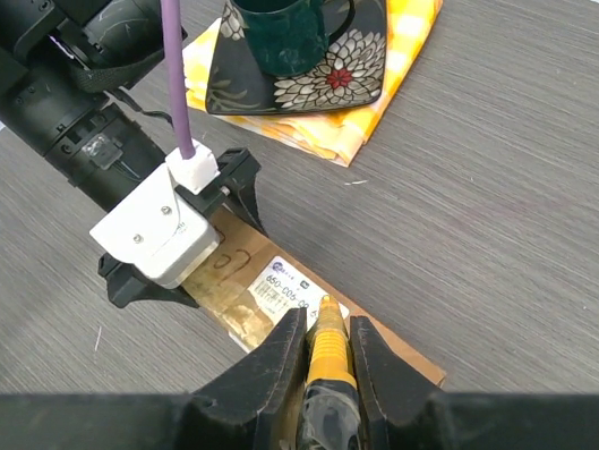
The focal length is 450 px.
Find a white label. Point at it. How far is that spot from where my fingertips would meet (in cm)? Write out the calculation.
Where the fingertips would meet: pixel (327, 325), depth: about 14.9 cm
White label: pixel (280, 289), depth: about 33.7 cm
Forward = object depth - fingertip depth = 33.7 - 14.9 = 18.8 cm
Right of the fingertips: about -3.9 cm
Down from the fingertips: about -0.4 cm
Straight-line distance = sqrt(forward^2 + right^2 + down^2) = sqrt(18.8^2 + (-3.9)^2 + (-0.4)^2) = 19.2 cm
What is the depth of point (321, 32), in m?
0.454
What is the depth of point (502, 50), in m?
0.478
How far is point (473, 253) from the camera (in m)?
0.400
